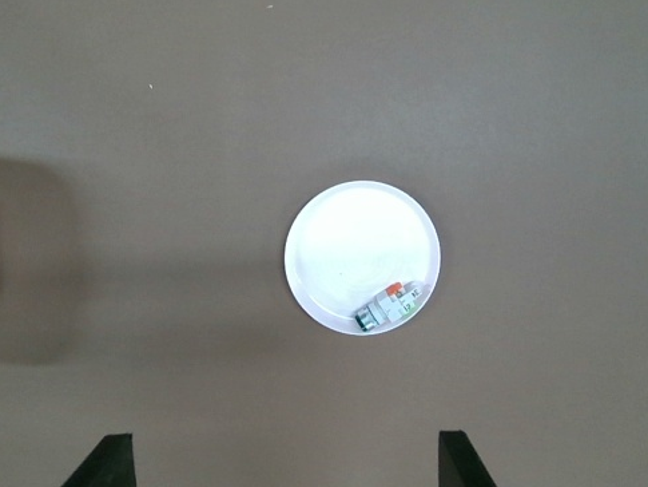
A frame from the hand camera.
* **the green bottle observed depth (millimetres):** Can't see any green bottle
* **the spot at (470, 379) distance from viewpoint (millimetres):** 647
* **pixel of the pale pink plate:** (352, 232)
